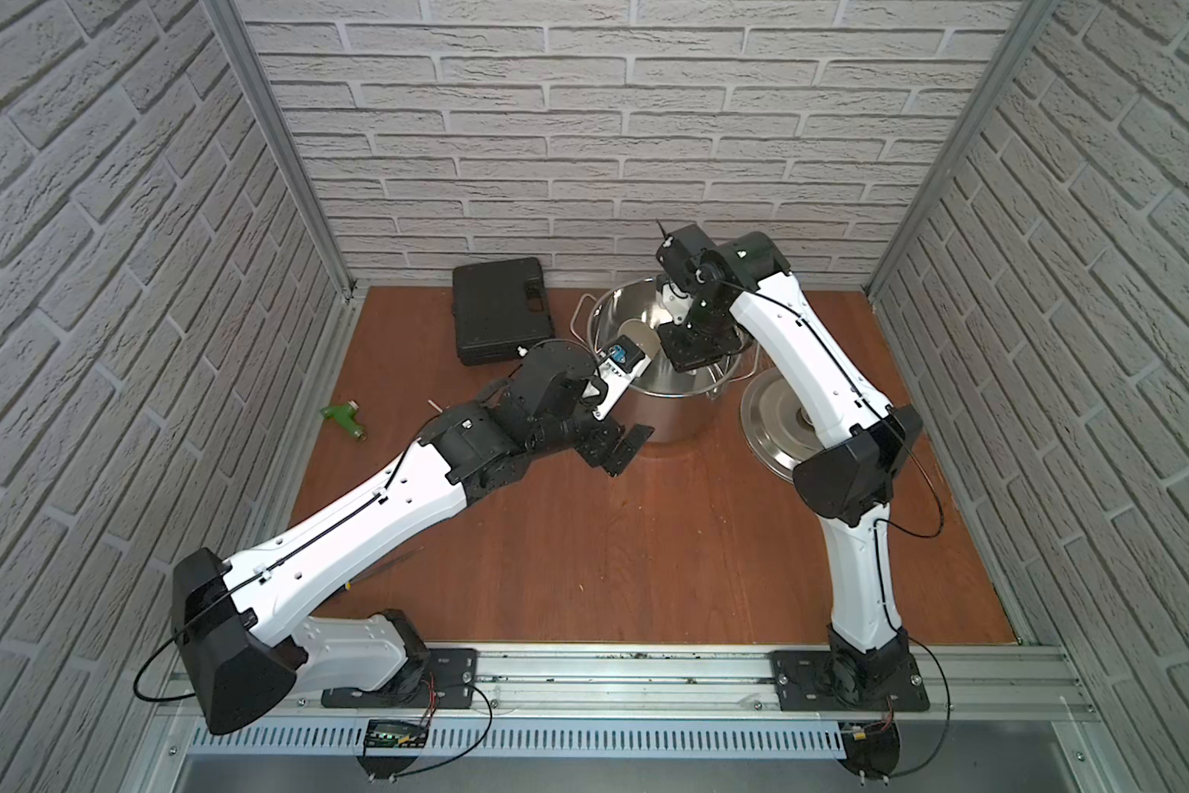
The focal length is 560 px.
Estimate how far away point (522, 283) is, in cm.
115.8
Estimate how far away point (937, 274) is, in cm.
106.2
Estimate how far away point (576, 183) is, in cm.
107.2
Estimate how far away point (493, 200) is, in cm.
110.4
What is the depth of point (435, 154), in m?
1.024
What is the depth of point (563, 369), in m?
0.519
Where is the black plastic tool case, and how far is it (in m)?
(489, 298), 1.149 m
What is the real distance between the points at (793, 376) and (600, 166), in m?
0.623
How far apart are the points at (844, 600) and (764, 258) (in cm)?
41.1
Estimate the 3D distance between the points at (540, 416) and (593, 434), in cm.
10.9
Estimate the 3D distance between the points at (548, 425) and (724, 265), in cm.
24.9
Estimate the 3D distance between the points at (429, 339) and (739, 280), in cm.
73.4
